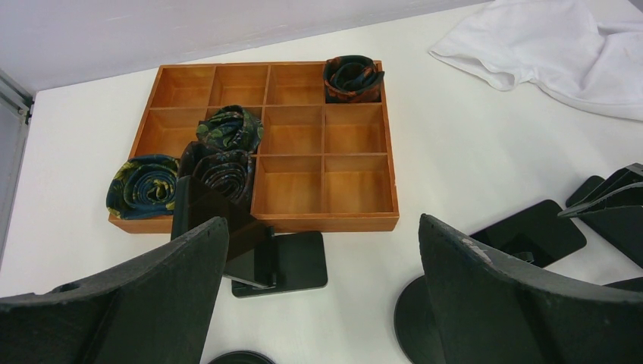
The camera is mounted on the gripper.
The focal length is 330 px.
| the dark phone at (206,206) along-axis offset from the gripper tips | 3 inches |
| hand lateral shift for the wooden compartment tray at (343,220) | Right 1 inch |
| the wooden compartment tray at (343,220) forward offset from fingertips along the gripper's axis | 5 inches |
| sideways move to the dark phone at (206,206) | Left 4 inches |
